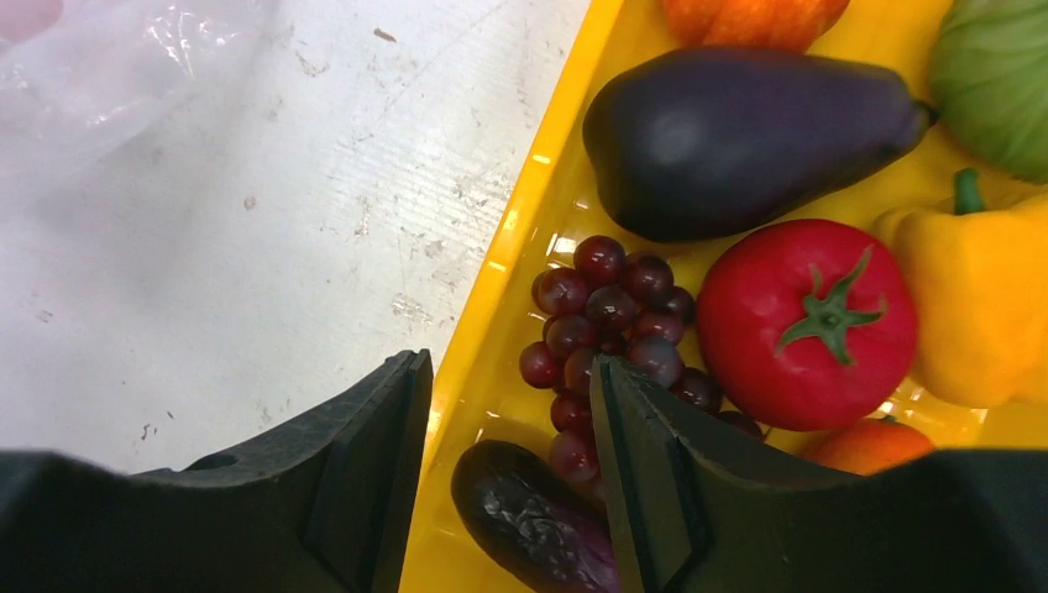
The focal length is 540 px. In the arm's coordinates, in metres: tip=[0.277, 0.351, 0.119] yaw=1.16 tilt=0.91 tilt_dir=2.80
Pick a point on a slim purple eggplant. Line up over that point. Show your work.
Slim purple eggplant: pixel (532, 525)
Going straight down, the gripper lands at: (528, 344)
Gap right in the image ≈ 0.001 m
Gap up in the image ≈ -0.075 m
Image right, in the arm's axes = (cos(yaw), sin(yaw)) = (cos(1.16), sin(1.16)) = (0.399, 0.917)
Image up, in the arm's axes = (-sin(yaw), cos(yaw)) = (-0.917, 0.399)
Move = gap right * image right + gap up * image up = 0.001 * (0.399, 0.917) + (-0.075) * (-0.917, 0.399) = (0.069, -0.029) m
Target = tip + move = (0.277, 0.351) + (0.069, -0.029) = (0.346, 0.322) m
Distance to move = sqrt(0.069^2 + (-0.029)^2) = 0.075 m
Lined up to begin with (within 0.02 m)? 0.075 >= 0.02, so no
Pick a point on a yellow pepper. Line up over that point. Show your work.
Yellow pepper: pixel (976, 297)
Going straight down, the gripper lands at: (528, 344)
Gap right in the image ≈ 0.159 m
Gap up in the image ≈ 0.019 m
Image right, in the arm's axes = (cos(yaw), sin(yaw)) = (cos(1.16), sin(1.16)) = (0.399, 0.917)
Image up, in the arm's axes = (-sin(yaw), cos(yaw)) = (-0.917, 0.399)
Move = gap right * image right + gap up * image up = 0.159 * (0.399, 0.917) + 0.019 * (-0.917, 0.399) = (0.046, 0.153) m
Target = tip + move = (0.277, 0.351) + (0.046, 0.153) = (0.323, 0.504) m
Distance to move = sqrt(0.046^2 + 0.153^2) = 0.160 m
Lined up to begin with (within 0.02 m)? 0.160 >= 0.02, so no
